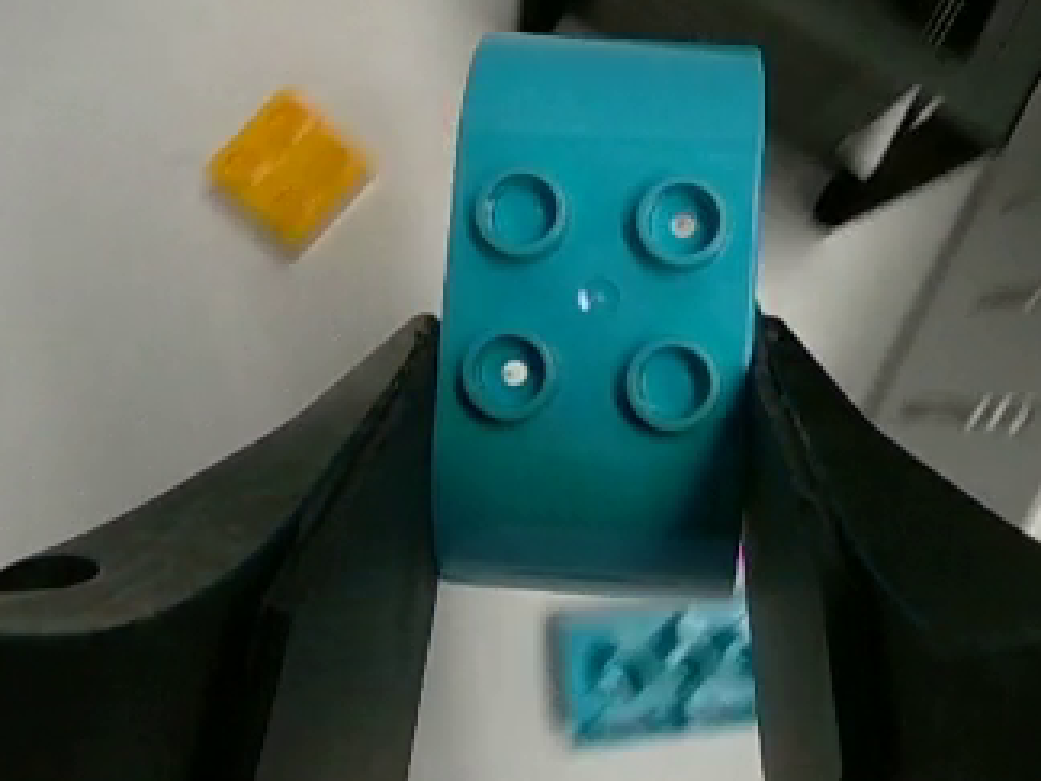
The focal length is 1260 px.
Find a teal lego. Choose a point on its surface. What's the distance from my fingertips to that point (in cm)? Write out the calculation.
Where the fingertips would meet: at (596, 345), depth ≈ 14.9 cm
Teal lego: at (608, 155), depth ≈ 13.0 cm
Ahead = object depth - fingertip depth = 13.0 - 14.9 = -1.9 cm
Right of the fingertips ≈ 0.2 cm
Down from the fingertips ≈ -2.2 cm
Distance = √(ahead² + right² + down²) = √((-1.9)² + 0.2² + (-2.2)²) = 2.9 cm
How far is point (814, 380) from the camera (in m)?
0.12
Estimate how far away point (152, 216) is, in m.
0.35
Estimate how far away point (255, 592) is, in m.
0.07
